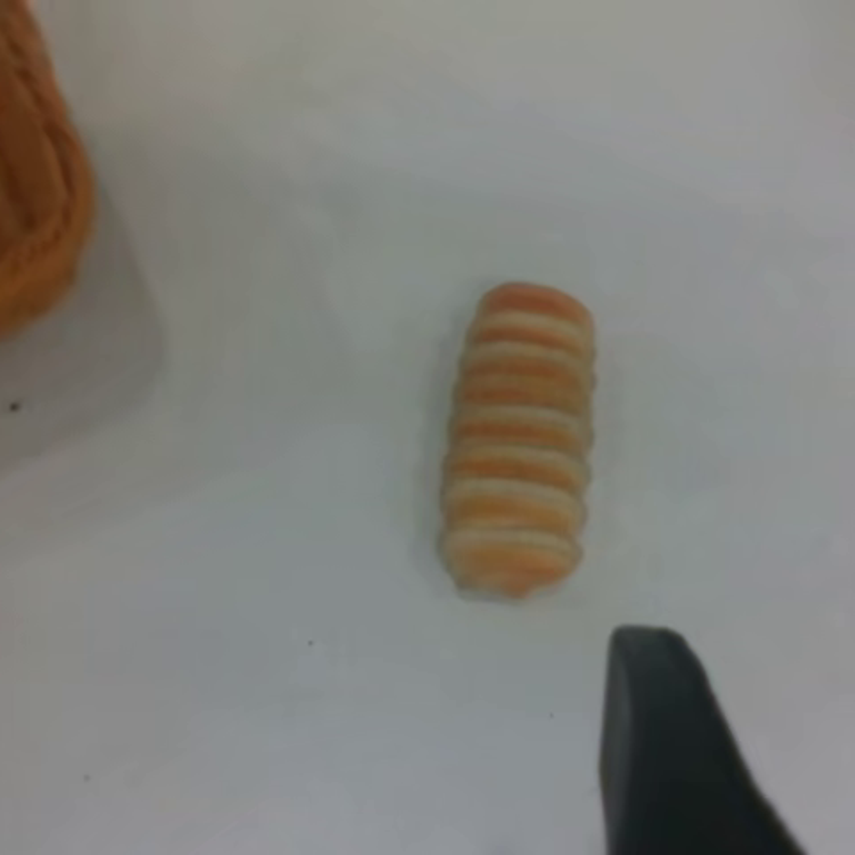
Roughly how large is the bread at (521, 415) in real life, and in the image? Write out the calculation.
Real size ≈ 14.2 cm
Edges: (505, 594), (533, 286)
Size in the image = √((533 - 505)² + (594 - 286)²) = 309 px
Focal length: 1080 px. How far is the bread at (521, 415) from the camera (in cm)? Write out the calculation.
Distance from the camera = focal length · real size / size in the image = 1080 · 14.2 / 309 = 49.6 cm
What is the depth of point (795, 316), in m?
0.53
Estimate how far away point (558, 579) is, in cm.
45.1
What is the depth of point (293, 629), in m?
0.46
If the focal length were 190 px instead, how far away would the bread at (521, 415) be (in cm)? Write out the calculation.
Distance from the camera = focal length · real size / size in the image = 190 · 14.2 / 309 = 8.7 cm
